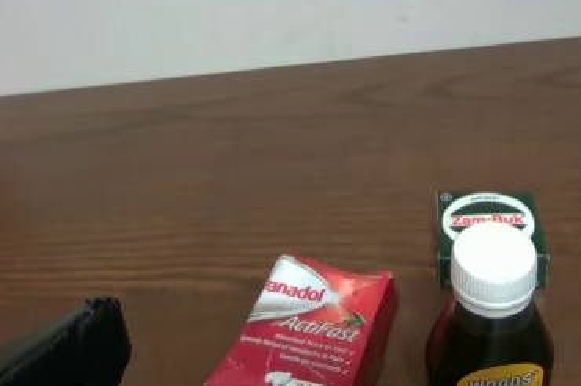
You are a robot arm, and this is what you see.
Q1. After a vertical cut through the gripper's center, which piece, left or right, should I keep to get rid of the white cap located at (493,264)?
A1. left

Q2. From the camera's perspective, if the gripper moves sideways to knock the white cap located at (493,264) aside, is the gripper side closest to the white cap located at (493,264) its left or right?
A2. right

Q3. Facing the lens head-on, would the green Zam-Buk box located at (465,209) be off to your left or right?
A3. left

